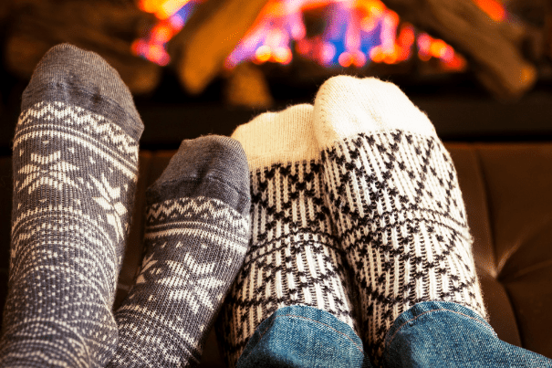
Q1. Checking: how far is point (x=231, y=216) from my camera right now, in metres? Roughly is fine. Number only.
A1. 0.68

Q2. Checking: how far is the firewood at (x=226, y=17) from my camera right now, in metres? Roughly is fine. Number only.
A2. 1.10

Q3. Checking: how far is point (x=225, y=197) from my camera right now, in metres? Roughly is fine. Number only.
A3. 0.68

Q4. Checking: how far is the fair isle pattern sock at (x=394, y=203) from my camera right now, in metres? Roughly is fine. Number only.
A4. 0.69

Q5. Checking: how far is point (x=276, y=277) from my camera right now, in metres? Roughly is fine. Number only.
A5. 0.66

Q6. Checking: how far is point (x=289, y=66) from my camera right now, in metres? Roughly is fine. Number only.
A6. 1.17

